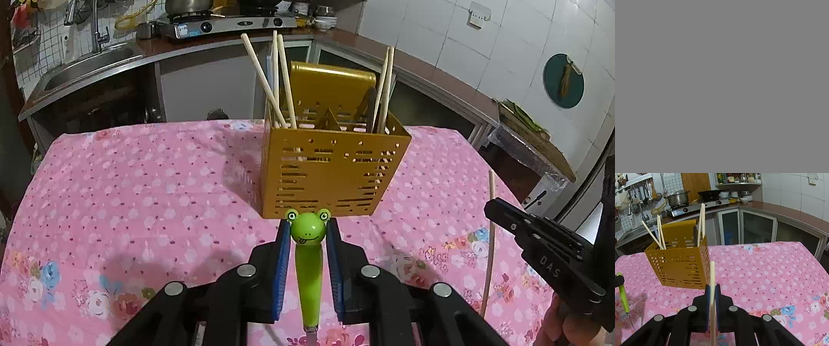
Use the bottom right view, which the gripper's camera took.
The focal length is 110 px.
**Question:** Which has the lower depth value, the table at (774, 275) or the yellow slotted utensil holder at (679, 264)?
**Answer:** The yellow slotted utensil holder

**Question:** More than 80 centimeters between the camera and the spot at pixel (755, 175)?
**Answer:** Yes

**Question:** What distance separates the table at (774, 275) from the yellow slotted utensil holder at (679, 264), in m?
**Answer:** 0.268 meters

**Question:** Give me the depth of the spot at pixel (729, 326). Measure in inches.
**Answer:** 2.6 inches

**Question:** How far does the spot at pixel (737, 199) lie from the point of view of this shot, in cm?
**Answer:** 145.7 centimeters

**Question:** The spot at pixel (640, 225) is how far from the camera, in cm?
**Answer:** 111.9 centimeters

